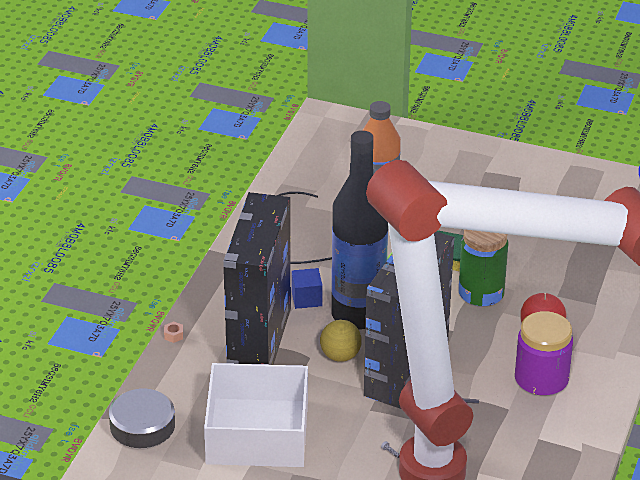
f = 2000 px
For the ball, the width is 0.06 metres.
